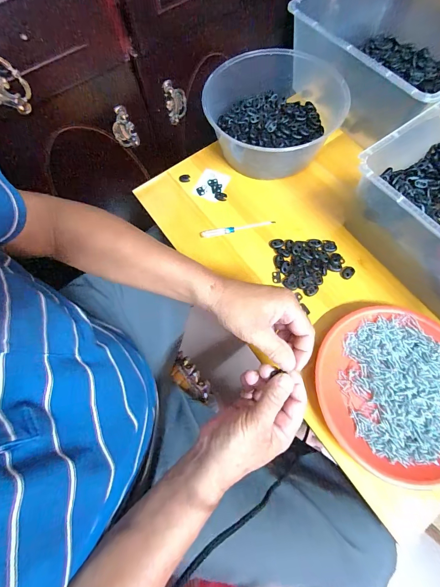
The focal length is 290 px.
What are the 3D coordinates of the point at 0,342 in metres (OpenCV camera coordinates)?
(-0.162, 0.033, 0.223)

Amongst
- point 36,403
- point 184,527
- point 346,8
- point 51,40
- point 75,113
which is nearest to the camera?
point 36,403

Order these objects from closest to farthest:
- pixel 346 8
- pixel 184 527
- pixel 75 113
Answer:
pixel 184 527
pixel 75 113
pixel 346 8

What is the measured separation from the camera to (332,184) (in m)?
0.473

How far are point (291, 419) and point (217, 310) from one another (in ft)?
0.466

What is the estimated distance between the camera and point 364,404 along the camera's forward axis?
384mm

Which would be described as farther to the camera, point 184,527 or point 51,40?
point 51,40

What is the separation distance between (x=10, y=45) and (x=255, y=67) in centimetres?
36.9

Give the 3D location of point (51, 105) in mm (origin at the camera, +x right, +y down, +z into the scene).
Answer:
(-251, -284, 399)

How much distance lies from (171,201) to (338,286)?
0.308 metres

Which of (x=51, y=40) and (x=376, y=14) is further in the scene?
(x=376, y=14)

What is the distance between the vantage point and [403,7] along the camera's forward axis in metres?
0.498

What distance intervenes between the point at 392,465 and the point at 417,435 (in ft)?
0.156

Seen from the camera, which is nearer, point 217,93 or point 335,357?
point 335,357

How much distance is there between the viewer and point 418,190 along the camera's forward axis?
17.13 inches

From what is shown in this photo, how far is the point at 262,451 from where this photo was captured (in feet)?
1.013

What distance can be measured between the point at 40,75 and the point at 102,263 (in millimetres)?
274

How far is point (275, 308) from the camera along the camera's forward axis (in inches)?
12.40

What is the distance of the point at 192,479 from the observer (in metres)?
0.309

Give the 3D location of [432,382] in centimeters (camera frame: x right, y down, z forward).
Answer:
(26.5, 10.5, 37.7)

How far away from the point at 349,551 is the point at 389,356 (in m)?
0.225

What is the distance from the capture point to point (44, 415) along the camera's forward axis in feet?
0.820

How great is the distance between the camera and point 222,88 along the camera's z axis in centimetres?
47.1
